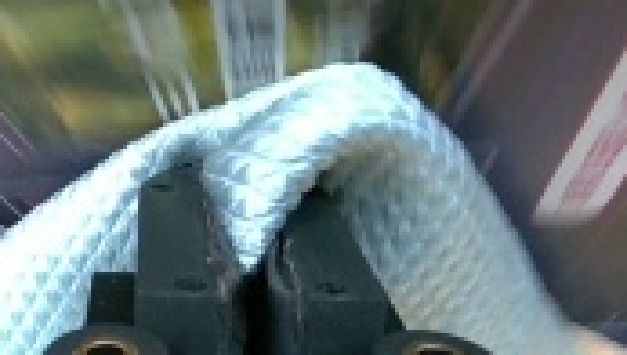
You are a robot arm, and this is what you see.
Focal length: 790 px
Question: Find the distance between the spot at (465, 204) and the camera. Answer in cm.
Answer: That's 10.9 centimetres.

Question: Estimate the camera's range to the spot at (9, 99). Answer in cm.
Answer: I'd say 10.4 centimetres.

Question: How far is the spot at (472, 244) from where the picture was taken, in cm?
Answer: 11.2 centimetres or so.

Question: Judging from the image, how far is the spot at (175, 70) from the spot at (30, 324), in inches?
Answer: They're about 1.5 inches apart.

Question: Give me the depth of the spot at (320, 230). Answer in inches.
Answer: Looks like 3.6 inches.

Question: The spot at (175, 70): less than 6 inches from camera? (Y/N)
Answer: Y

